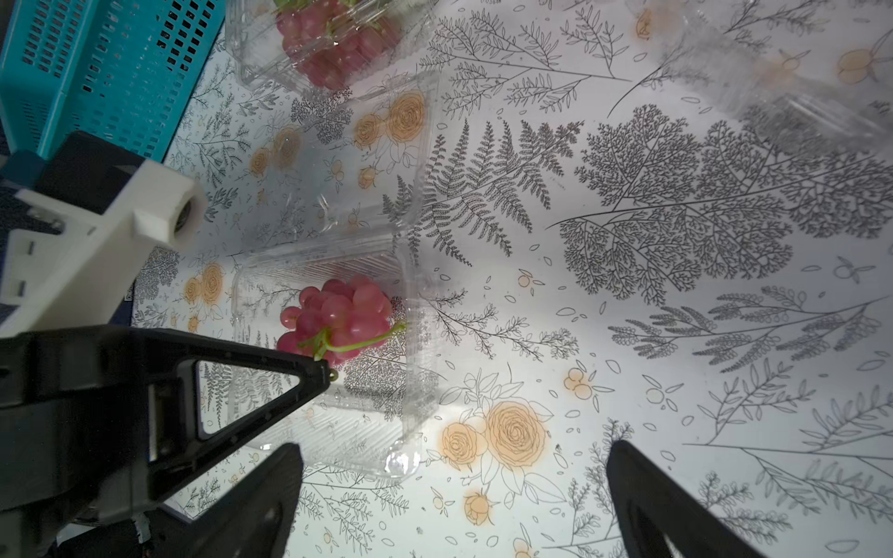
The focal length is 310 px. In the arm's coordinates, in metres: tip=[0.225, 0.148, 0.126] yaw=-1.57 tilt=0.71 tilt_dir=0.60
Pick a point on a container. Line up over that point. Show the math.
Container: pixel (336, 215)
Spot straight below the gripper: (532, 384)
Error right in the picture: about -0.172 m
Error up in the picture: about 0.125 m
Picture right, in the arm's axes = (cos(yaw), sin(yaw)) = (cos(-1.57), sin(-1.57)) = (0.001, -1.000)
Picture up, in the arm's axes = (-sin(yaw), cos(yaw)) = (1.000, 0.001)
Move = error right * picture right + error up * picture up = -0.172 * (0.001, -1.000) + 0.125 * (1.000, 0.001) = (0.125, 0.172) m
Goal = tip + move = (0.225, 0.148) + (0.125, 0.172) = (0.350, 0.320) m
Length of the move = sqrt(0.125^2 + 0.172^2) = 0.213 m
Lined up before moving (within 0.02 m)? 0.213 >= 0.02, so no
